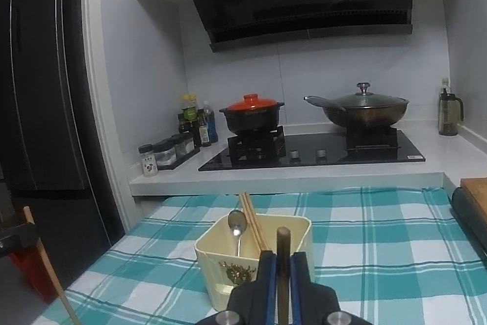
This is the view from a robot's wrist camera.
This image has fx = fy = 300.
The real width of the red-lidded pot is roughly 205mm.
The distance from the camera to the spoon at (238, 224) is 520mm.
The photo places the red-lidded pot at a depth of 1076mm.
